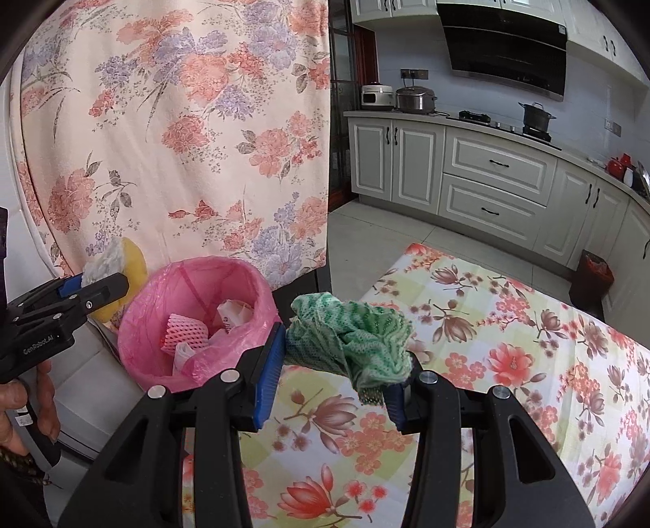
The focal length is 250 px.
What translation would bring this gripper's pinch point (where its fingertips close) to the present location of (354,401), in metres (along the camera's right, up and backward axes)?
(0.031, -0.119, -0.134)

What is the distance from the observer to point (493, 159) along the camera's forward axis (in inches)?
45.49

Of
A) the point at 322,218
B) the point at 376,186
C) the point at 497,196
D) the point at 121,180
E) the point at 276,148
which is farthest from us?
the point at 376,186

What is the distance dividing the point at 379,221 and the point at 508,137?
44.24 inches

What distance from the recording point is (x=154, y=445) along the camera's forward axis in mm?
41

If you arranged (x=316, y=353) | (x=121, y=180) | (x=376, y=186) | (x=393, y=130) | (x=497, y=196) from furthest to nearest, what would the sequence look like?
(x=376, y=186) → (x=393, y=130) → (x=497, y=196) → (x=121, y=180) → (x=316, y=353)

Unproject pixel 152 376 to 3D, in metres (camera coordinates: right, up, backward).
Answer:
(-0.191, -0.118, -0.207)

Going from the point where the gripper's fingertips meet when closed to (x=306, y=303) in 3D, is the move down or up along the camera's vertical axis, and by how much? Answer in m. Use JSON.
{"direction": "up", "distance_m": 0.019}

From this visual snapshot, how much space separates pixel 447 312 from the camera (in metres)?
0.351

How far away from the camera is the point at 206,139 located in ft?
1.211

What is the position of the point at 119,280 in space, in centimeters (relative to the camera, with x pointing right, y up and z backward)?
(-15.5, -0.9, -13.9)

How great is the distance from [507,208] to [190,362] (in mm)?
1708

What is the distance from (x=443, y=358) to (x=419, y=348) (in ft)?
0.123

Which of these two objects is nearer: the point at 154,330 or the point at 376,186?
the point at 154,330

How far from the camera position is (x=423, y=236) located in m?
1.626

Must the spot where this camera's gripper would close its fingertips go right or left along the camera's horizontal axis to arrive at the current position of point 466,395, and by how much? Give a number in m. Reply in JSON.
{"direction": "right", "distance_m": 0.046}

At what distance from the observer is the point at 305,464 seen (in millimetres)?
206

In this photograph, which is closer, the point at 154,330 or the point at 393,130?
the point at 154,330

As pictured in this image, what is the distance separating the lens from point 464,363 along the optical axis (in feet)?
0.912

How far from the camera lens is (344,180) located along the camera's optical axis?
2.195 metres

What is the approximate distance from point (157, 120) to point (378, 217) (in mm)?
1735

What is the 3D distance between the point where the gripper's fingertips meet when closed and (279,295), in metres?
0.612

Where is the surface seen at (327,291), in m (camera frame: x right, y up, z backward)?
(0.003, -0.082, -0.918)

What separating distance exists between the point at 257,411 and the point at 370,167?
6.442ft

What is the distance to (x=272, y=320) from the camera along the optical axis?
0.304 meters

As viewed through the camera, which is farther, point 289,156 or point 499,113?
point 499,113

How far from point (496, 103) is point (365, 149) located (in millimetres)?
1150
